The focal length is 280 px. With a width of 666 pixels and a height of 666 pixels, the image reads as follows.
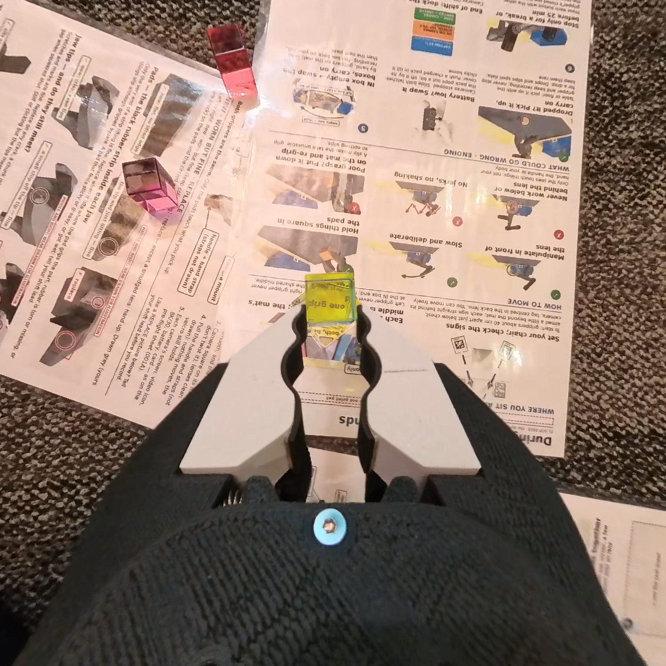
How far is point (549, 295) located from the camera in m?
0.234

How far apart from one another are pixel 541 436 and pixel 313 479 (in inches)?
7.37

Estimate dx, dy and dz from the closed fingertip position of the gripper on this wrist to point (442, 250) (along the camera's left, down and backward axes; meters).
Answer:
(-0.091, -0.055, -0.079)

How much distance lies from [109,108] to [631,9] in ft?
1.528

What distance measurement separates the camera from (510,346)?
9.06 inches

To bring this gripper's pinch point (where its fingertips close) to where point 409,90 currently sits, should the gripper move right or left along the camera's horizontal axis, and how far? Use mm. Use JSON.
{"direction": "right", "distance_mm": 66}

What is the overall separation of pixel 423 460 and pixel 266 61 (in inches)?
12.48

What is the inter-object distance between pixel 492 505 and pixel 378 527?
2.5 cm

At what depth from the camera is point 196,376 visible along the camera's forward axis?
217mm

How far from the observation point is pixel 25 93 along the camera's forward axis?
223mm

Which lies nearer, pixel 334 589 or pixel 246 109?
pixel 334 589

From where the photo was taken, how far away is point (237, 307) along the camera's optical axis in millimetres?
221

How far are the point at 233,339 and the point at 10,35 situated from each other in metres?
0.304

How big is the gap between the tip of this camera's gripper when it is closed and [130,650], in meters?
0.131

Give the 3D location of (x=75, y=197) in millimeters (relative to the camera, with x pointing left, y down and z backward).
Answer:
(203, -107, -220)

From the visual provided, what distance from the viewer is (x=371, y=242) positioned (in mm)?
230

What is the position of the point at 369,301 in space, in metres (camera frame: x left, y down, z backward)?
(-0.029, -0.026, -0.227)

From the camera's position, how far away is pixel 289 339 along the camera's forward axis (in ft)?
0.352

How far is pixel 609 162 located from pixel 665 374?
0.187 metres

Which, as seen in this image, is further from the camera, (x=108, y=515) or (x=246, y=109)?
(x=246, y=109)

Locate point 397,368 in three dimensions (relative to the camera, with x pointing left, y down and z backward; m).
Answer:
(-0.021, 0.012, -0.092)

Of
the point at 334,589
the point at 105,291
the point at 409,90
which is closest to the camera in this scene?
the point at 334,589

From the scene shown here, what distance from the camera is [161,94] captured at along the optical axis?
22.8cm

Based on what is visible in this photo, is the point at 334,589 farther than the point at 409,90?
No

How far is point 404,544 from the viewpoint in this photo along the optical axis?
0.156 ft

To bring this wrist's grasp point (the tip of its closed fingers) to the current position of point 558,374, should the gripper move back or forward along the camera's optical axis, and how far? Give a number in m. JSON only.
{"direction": "forward", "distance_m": 0.077}

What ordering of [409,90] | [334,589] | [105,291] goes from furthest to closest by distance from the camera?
[409,90], [105,291], [334,589]
